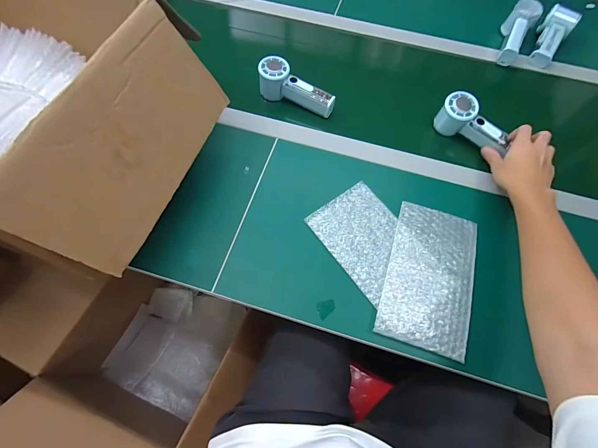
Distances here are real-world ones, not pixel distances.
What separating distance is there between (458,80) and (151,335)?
1174 mm

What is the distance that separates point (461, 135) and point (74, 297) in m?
0.988

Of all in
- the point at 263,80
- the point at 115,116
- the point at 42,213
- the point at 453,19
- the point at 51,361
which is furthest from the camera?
the point at 453,19

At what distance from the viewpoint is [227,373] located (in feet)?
2.395

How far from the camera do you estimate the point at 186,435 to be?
26.67 inches

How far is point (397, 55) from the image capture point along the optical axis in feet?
2.329

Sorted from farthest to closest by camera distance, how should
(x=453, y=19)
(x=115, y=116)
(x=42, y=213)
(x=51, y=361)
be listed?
(x=453, y=19), (x=51, y=361), (x=115, y=116), (x=42, y=213)

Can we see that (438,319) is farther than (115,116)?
Yes

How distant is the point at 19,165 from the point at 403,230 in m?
0.466

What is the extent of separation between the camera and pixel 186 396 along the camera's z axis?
0.905 m

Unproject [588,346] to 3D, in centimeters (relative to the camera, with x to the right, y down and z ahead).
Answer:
(26.0, 11.0, 27.2)

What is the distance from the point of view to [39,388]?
690 millimetres

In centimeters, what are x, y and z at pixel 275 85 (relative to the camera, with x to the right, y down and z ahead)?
(-4.4, -26.1, 56.6)

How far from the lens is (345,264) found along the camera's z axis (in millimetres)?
457

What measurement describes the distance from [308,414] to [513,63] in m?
0.776

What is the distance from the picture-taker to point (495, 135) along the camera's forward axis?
1.714 ft

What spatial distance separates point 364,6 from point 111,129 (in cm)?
110.8

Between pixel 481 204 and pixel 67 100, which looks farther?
pixel 481 204

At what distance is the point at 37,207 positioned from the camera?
11.65 inches

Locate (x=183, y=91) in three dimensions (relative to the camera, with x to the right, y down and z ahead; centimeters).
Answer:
(-15.5, -17.8, 40.7)

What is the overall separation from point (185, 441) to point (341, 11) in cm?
137.2

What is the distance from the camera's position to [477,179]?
0.520m

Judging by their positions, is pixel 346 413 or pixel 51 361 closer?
pixel 346 413
